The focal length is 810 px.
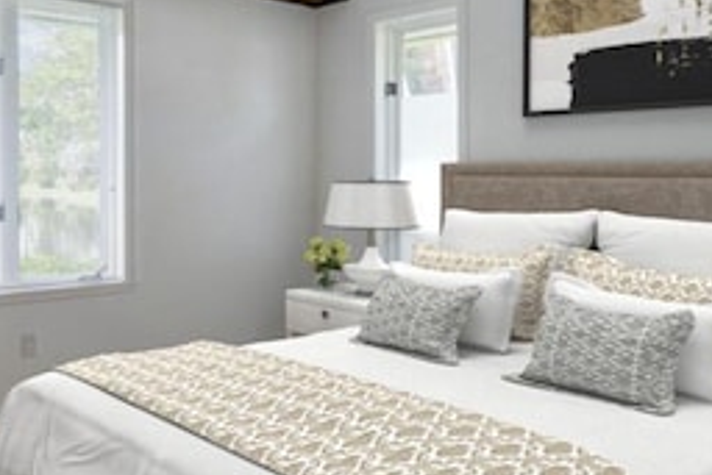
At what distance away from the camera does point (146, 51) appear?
14.0 feet

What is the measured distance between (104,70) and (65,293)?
1214mm

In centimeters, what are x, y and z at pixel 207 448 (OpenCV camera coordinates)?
(-38, 52, 200)

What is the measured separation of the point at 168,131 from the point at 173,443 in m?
2.69

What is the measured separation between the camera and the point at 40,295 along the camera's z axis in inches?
154

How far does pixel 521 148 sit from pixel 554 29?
1.95ft

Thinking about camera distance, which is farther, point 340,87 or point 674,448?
point 340,87

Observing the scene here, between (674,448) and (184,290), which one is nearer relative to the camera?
(674,448)

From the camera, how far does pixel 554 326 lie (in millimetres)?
2779

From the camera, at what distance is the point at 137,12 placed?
4198 mm

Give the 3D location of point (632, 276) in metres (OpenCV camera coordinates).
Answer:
(0.94, 0.13, 3.11)

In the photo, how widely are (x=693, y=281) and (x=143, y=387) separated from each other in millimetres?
1874

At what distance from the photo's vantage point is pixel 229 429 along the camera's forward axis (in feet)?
6.81

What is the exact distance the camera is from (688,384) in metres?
2.67

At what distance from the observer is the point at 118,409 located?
2277 millimetres

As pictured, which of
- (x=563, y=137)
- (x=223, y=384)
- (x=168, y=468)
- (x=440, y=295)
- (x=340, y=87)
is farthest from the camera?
(x=340, y=87)

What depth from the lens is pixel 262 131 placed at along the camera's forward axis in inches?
194

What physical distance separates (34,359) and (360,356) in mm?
1886

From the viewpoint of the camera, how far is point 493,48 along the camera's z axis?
4.28 m

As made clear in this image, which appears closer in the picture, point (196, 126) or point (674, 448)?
point (674, 448)

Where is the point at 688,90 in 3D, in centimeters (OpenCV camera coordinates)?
(133, -63, 364)

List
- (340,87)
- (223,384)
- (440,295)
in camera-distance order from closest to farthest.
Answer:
(223,384) → (440,295) → (340,87)

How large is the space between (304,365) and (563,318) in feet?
2.75
